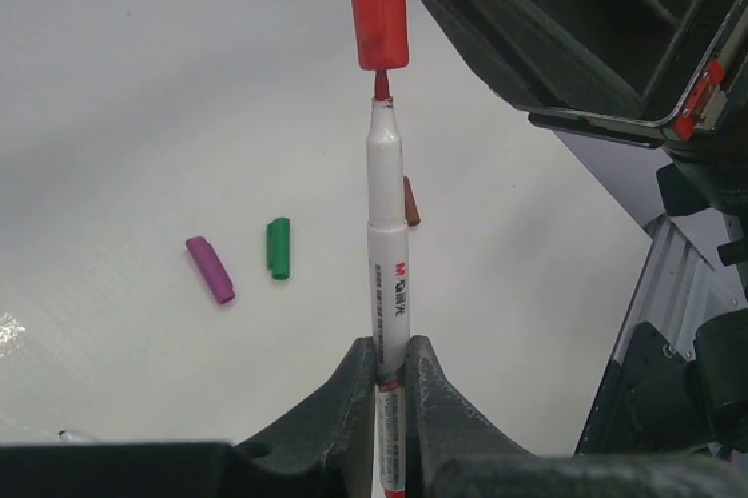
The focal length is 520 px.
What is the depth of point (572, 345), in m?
0.453
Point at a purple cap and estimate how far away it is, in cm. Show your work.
Location: (209, 263)
Opposite edges: (194, 238), (229, 300)
Size in the image = √((229 − 194)² + (300 − 238)²) = 71 px
True size ≈ 4.2 cm
Distance from the camera = focal length × true size / size in the image = 520 × 4.2 / 71 = 30.8 cm
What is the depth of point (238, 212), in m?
0.334
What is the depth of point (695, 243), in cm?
65.7
